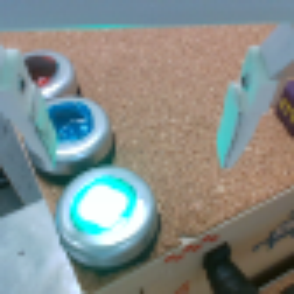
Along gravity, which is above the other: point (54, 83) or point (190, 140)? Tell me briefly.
The one that's higher is point (54, 83).
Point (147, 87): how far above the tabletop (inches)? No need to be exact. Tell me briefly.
Relative to the tabletop, the height of point (147, 87) is 0 inches.
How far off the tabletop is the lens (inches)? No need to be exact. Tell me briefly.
The lens's height over the tabletop is 10 inches.
